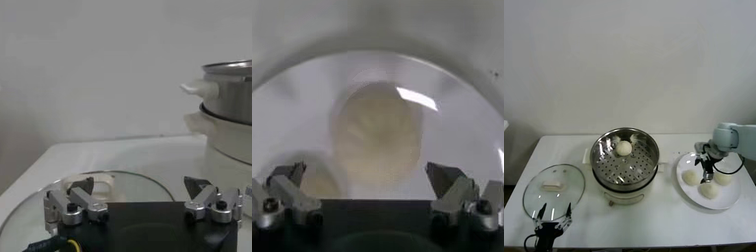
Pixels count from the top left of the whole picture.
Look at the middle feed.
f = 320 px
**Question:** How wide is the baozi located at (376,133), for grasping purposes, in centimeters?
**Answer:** approx. 8.3 centimetres

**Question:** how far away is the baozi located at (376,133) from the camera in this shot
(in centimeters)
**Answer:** approx. 29.7 centimetres

